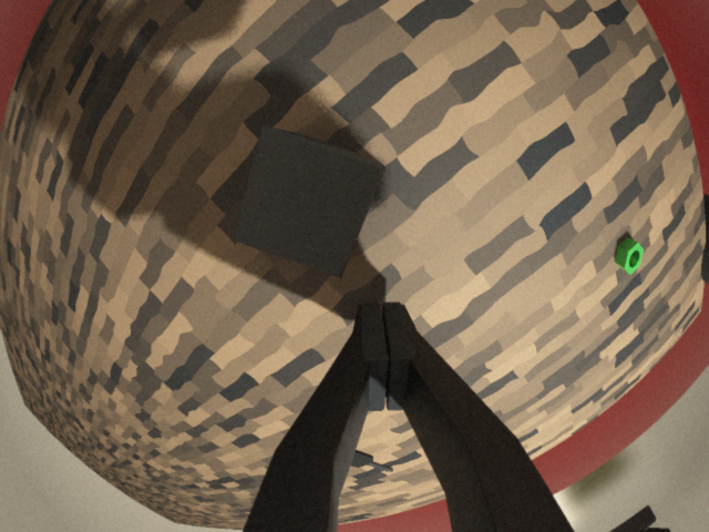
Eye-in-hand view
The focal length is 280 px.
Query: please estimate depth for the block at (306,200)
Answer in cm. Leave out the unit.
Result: 8.5
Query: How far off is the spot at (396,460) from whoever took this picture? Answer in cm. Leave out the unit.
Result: 21.1
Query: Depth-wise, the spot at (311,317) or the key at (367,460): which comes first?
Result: spot at (311,317)
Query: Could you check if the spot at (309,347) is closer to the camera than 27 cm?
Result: yes
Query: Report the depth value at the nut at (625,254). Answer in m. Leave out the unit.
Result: 0.119
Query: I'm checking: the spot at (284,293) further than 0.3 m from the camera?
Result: no
